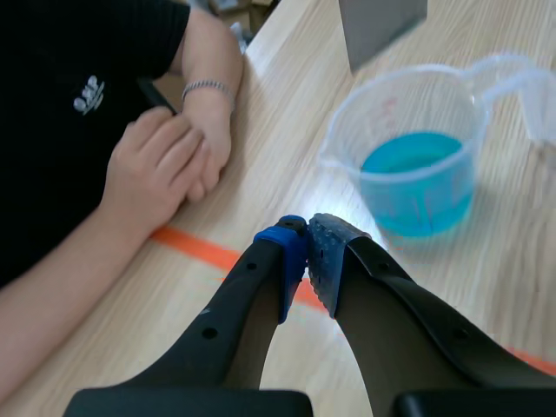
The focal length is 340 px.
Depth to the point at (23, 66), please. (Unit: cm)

The point at (23, 66) appears at a camera distance of 40.8 cm.

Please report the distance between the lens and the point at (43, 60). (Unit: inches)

The camera sees the point at (43, 60) at a depth of 16.6 in.

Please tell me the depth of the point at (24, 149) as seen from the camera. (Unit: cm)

The range from the camera to the point at (24, 149) is 40.9 cm.

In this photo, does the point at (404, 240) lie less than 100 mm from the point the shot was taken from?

no

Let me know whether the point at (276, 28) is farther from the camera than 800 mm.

no

